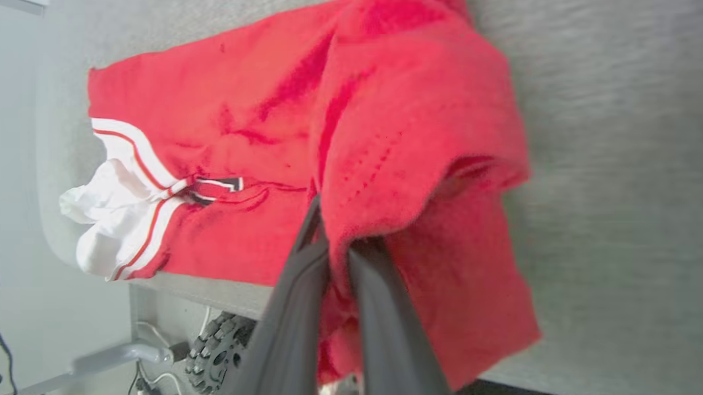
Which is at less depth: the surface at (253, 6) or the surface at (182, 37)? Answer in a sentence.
The surface at (253, 6) is closer.
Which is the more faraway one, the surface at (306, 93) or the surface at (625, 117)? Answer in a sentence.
It would be the surface at (306, 93).
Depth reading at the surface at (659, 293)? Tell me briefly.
Roughly 106 mm.
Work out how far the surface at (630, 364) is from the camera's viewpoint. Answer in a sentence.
The camera is 112 mm from the surface at (630, 364).
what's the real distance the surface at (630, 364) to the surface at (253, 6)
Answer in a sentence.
It's about 237 mm.
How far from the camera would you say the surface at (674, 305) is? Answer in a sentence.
It's roughly 105 mm from the lens.
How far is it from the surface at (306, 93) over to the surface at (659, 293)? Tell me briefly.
Around 161 mm.
